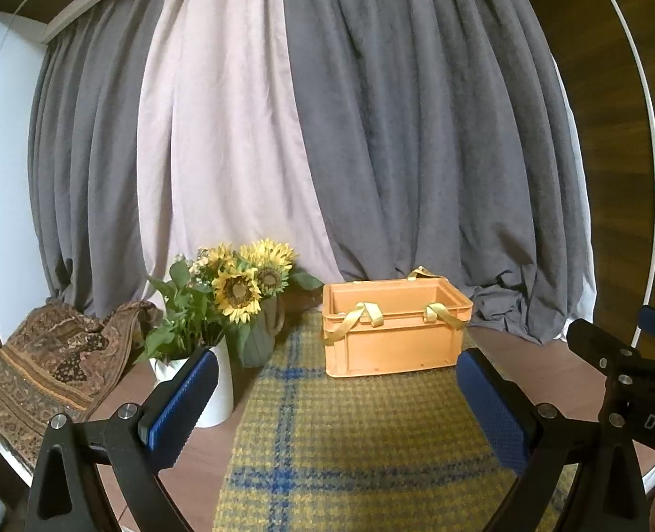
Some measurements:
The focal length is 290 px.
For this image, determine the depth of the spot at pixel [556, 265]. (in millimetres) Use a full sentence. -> The spot at pixel [556, 265] is at a depth of 510 millimetres.
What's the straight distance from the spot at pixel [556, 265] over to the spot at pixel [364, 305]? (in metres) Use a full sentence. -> Going straight from the spot at pixel [556, 265] to the spot at pixel [364, 305] covers 0.47 metres.
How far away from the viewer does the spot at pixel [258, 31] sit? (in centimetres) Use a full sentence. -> Measured from the camera, the spot at pixel [258, 31] is 53 centimetres away.
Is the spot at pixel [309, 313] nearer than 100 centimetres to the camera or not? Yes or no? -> Yes.
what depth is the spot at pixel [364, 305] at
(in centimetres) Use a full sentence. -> Relative to the camera, the spot at pixel [364, 305] sits at a depth of 51 centimetres.
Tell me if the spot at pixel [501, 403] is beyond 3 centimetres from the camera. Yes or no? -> Yes.
